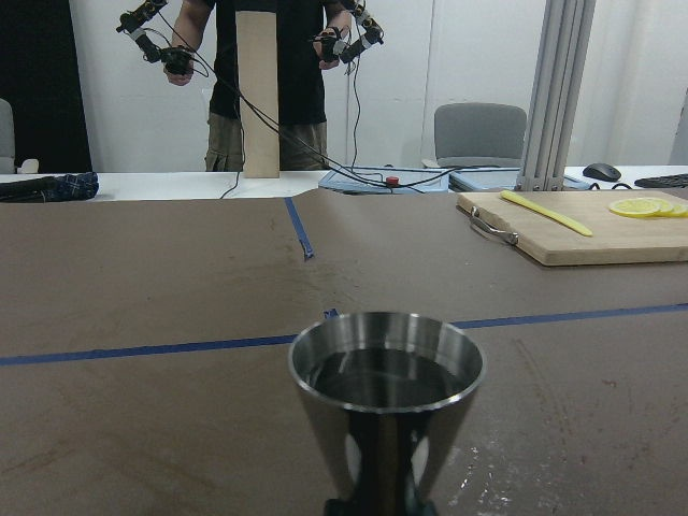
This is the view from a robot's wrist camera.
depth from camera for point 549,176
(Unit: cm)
76.0
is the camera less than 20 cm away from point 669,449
No
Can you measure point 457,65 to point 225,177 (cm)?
177.3
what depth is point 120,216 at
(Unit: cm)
61.8
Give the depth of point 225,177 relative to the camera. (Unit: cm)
130.6
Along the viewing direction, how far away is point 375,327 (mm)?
197
